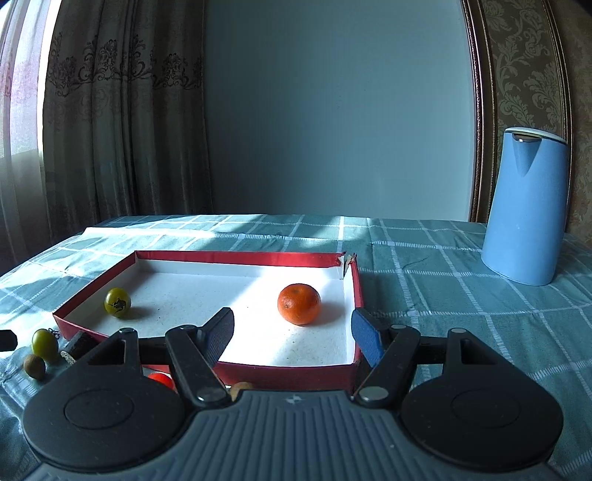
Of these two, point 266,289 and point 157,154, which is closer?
point 266,289

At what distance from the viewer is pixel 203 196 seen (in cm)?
136.8

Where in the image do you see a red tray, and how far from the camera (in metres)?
(289,370), 0.175 metres

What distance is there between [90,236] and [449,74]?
124.2cm

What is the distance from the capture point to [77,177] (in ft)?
2.552

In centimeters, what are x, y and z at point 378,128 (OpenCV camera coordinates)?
(32.1, -45.1, 94.8)

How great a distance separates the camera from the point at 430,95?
80.6 cm

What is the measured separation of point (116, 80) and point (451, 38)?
1.266m

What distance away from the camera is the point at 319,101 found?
3.308 ft

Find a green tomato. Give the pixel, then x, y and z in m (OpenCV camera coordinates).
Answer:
(117, 302), at (-0.198, 0.063, 0.262)

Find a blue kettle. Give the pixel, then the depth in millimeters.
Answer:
(525, 207), 290 millimeters

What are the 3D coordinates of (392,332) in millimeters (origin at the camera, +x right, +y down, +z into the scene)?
(37, 32, 95)

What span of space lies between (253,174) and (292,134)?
26.7cm

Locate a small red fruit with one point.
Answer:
(161,379)

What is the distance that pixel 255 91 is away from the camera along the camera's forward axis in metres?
1.102

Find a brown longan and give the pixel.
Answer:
[34,366]

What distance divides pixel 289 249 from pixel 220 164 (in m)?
1.019

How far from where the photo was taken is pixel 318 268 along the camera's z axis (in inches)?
13.79

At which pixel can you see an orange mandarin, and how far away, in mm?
[299, 304], 259 mm

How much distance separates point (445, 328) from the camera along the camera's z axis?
0.794ft

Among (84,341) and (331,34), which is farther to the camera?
(331,34)

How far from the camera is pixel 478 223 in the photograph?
577 mm

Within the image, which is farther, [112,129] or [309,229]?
[112,129]
